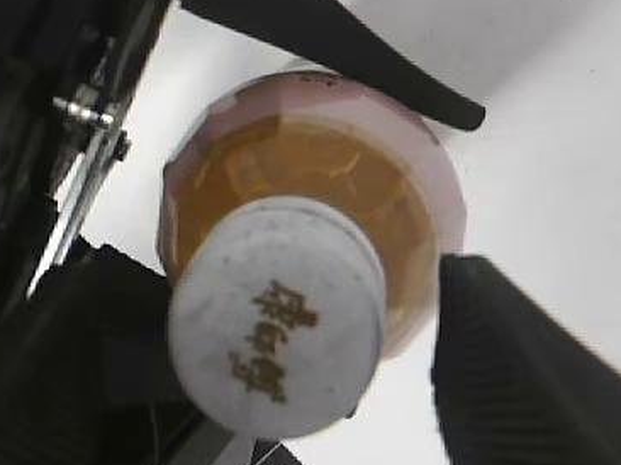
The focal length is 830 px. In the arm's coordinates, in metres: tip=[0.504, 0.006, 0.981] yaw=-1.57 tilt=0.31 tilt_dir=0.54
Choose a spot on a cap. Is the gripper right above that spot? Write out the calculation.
Cap: at (275, 340)
Going straight down, the gripper lands at: (270, 321)
Offset right in the picture ≈ 0.002 m
Offset up in the picture ≈ 0.001 m
Picture right, in the arm's axes = (cos(yaw), sin(yaw)) = (cos(-1.57), sin(-1.57)) = (0.001, -1.000)
Picture up, in the arm's axes = (-sin(yaw), cos(yaw)) = (1.000, 0.001)
Move = offset right * picture right + offset up * picture up = 0.002 * (0.001, -1.000) + 0.001 * (1.000, 0.001) = (0.001, -0.002) m
Target = tip + move = (0.504, 0.006) + (0.001, -0.002) = (0.505, 0.004) m
Length of the move = sqrt(0.001^2 + (-0.002)^2) = 0.002 m
Lined up (within 0.02 m)? 0.002 < 0.02, so yes
